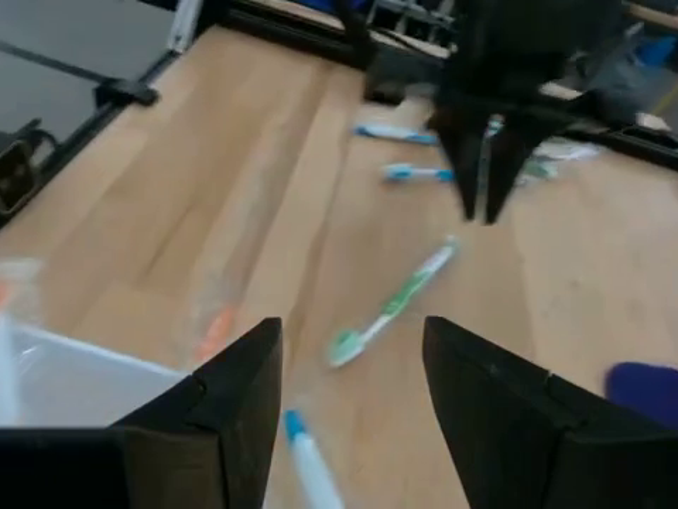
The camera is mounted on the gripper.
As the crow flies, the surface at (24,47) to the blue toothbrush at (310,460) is 244 centimetres.
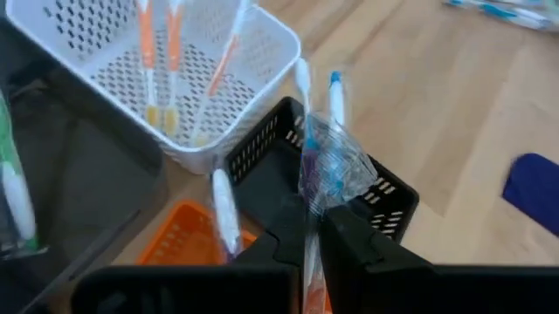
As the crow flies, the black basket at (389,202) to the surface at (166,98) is 24 centimetres.
